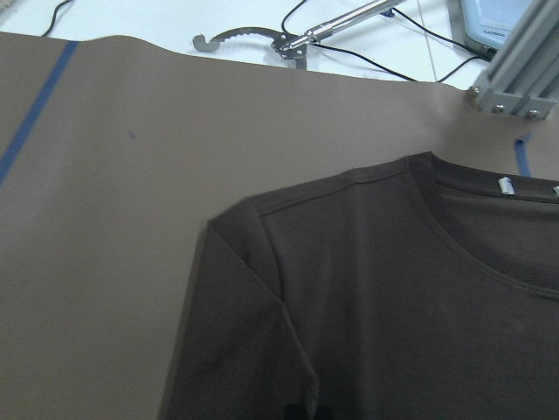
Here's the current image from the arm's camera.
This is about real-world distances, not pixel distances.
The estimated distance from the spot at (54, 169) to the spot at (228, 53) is 306 mm.
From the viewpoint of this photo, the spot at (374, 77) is 536 mm away.
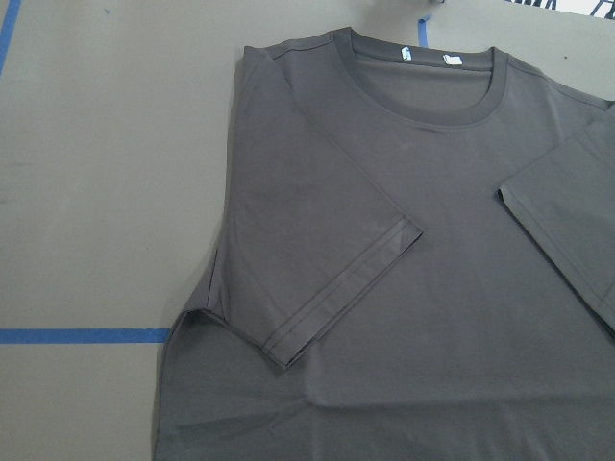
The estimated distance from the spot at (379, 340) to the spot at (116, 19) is 373 mm.
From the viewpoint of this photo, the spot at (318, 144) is 410 mm away.
